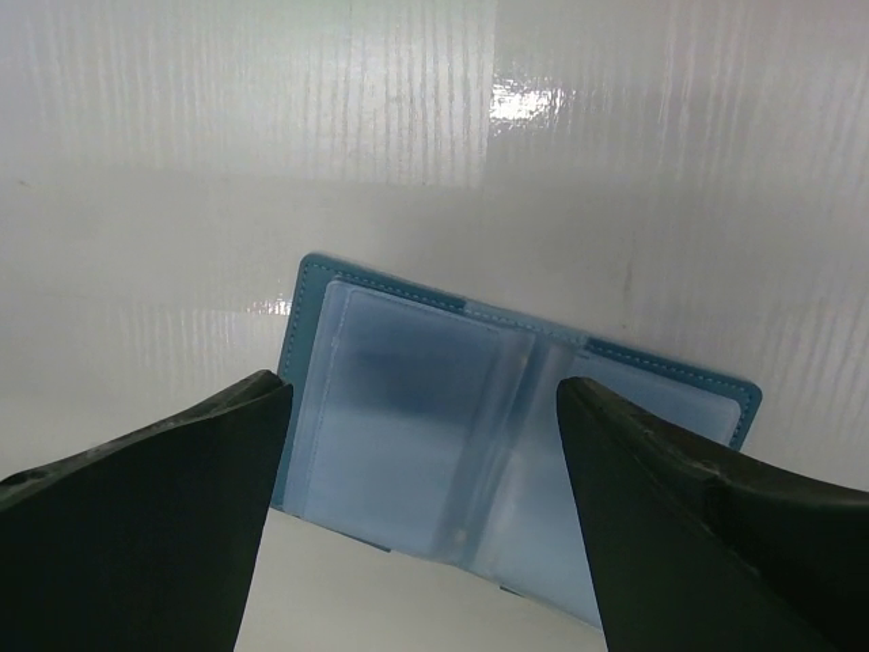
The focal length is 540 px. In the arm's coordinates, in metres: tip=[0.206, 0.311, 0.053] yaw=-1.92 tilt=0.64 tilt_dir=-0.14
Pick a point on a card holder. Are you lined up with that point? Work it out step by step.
Card holder: pixel (424, 451)
Spot straight below the gripper: (439, 351)
Gap right in the image ~ -0.006 m
Gap up in the image ~ -0.037 m
Image right, in the arm's axes = (cos(yaw), sin(yaw)) = (cos(-1.92), sin(-1.92)) = (-0.342, -0.940)
Image up, in the arm's axes = (-sin(yaw), cos(yaw)) = (0.940, -0.342)
Move = gap right * image right + gap up * image up = -0.006 * (-0.342, -0.940) + (-0.037) * (0.940, -0.342) = (-0.033, 0.018) m
New position = tip + move = (0.206, 0.311) + (-0.033, 0.018) = (0.173, 0.329) m
Length of the move = sqrt((-0.033)**2 + 0.018**2) = 0.038 m
Lined up (within 0.02 m)? 0.038 >= 0.02, so no
